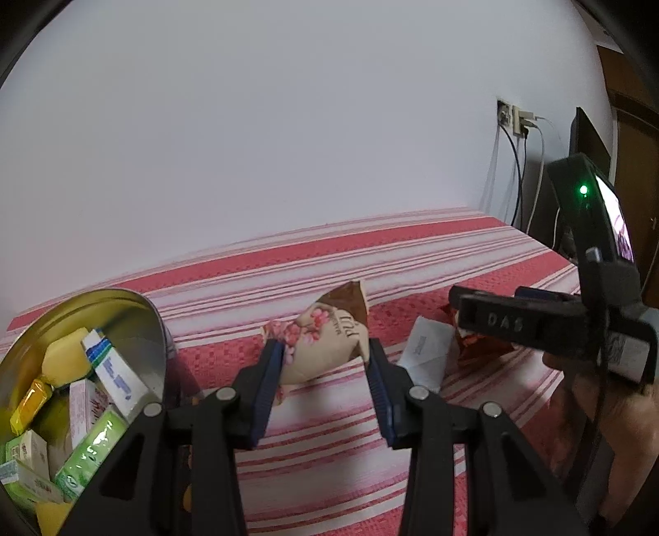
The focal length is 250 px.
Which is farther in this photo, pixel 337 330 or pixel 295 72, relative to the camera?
pixel 295 72

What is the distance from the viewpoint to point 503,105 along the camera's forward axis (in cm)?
38.5

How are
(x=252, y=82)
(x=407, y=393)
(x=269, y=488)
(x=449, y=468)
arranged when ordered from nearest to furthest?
1. (x=449, y=468)
2. (x=407, y=393)
3. (x=269, y=488)
4. (x=252, y=82)

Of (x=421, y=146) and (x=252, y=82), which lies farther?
(x=421, y=146)

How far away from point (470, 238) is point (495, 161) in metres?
0.31

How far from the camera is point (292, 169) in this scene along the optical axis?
340 mm

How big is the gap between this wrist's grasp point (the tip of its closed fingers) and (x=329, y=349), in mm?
23

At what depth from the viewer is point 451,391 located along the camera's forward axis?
0.15 metres

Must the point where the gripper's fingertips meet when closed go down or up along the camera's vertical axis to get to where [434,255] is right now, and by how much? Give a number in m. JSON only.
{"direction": "up", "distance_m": 0.069}

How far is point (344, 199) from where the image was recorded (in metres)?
0.40

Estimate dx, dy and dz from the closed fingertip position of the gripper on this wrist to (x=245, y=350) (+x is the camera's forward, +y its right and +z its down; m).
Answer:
(0.065, -0.063, 0.021)

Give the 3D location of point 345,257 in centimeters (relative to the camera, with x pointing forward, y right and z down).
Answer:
(31.5, 2.7, -3.1)

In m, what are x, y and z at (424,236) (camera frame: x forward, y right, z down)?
(0.358, 0.151, -0.068)

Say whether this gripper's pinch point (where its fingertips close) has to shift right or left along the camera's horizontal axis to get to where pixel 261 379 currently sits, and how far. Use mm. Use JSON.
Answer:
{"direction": "left", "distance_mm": 23}

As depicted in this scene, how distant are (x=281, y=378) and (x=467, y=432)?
82mm

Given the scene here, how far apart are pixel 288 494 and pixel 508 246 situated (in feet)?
1.41

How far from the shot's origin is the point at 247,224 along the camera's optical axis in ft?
1.19

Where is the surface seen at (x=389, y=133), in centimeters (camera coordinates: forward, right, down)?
(35.7, 10.8, -24.4)

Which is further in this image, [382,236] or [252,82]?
[382,236]

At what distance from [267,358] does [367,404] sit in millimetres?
84

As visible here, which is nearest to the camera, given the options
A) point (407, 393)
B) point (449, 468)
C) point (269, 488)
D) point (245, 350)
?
point (449, 468)

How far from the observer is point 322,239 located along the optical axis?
0.36m

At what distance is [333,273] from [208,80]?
11.90 inches

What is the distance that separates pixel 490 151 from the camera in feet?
1.45

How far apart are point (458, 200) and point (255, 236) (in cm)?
43.2

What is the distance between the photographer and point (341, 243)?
1.133ft

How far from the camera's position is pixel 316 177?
361 mm
